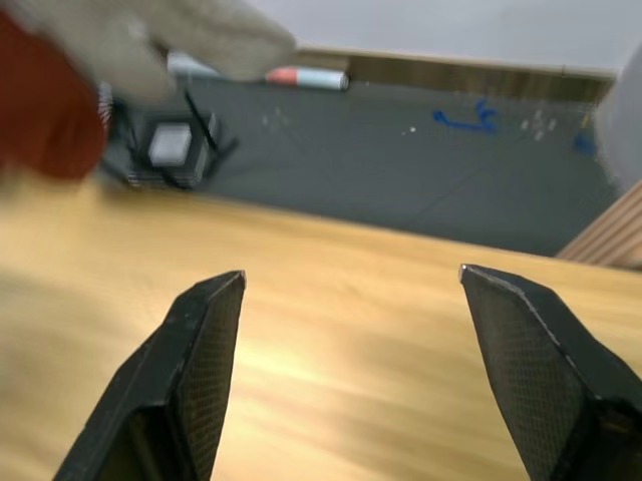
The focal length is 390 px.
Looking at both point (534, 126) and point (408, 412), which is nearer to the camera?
point (408, 412)

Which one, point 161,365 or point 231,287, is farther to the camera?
point 231,287

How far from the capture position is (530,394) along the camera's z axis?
0.071 m

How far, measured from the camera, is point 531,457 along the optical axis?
0.071m

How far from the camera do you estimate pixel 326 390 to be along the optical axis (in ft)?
0.705

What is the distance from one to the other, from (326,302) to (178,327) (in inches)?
6.78

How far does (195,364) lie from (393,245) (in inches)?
7.36

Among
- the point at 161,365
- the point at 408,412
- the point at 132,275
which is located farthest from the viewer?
the point at 132,275

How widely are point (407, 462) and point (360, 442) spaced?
0.082 ft

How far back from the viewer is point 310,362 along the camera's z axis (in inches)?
8.80

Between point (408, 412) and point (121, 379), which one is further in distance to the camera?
point (408, 412)

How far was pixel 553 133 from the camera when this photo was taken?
3.266 feet

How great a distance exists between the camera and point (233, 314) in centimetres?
9.3

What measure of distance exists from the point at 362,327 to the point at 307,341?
33mm

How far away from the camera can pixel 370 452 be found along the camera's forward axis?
0.196 metres

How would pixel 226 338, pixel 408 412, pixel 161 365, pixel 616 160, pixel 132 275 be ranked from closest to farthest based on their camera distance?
pixel 161 365
pixel 226 338
pixel 408 412
pixel 132 275
pixel 616 160

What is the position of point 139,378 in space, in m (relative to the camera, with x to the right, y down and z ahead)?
(-0.028, 0.021, 0.060)

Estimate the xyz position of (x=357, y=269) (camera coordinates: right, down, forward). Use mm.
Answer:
(21, 18, 241)

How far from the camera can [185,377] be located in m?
0.061

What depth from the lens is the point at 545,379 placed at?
0.066 metres

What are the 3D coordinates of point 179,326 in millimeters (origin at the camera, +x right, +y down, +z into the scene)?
(-26, 15, 69)

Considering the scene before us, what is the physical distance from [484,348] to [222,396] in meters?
0.062

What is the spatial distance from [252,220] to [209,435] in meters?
0.207
